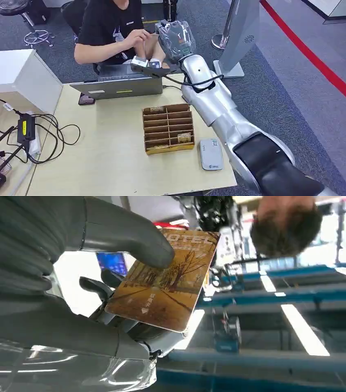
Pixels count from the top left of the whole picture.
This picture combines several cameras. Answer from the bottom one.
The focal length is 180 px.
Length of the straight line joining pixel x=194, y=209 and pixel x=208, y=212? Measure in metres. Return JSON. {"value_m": 0.147}
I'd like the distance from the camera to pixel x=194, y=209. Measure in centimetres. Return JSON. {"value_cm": 168.4}
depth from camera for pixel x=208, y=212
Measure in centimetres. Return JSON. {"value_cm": 172.3}
